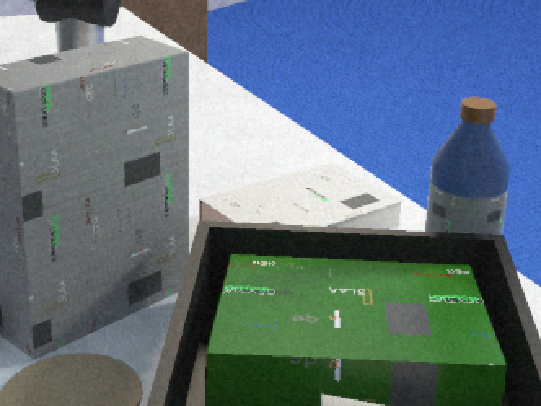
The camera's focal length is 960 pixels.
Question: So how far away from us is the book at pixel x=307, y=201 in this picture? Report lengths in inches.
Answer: Looks like 38.1 inches.

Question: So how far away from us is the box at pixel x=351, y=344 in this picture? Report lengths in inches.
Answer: Looks like 25.7 inches.

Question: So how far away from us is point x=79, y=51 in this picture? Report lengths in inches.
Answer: Looks like 29.9 inches.

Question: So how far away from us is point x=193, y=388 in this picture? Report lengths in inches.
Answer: Looks like 28.7 inches.

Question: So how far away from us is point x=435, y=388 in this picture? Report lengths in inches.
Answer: Looks like 25.1 inches.

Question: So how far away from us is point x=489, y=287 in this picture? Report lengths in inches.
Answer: Looks like 31.9 inches.

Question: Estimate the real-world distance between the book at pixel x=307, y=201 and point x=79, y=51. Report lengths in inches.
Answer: Estimated: 11.9 inches.

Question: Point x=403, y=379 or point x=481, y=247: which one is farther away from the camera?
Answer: The farther one is point x=481, y=247.

